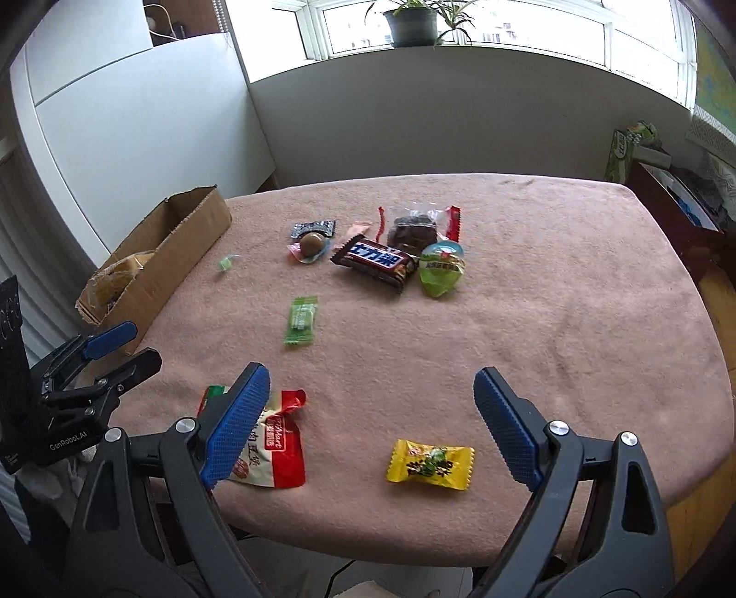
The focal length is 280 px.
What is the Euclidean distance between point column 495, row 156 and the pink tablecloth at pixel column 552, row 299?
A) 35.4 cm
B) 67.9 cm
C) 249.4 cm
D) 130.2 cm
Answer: B
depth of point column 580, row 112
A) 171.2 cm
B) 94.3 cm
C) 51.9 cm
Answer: C
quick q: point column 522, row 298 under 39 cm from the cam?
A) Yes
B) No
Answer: A
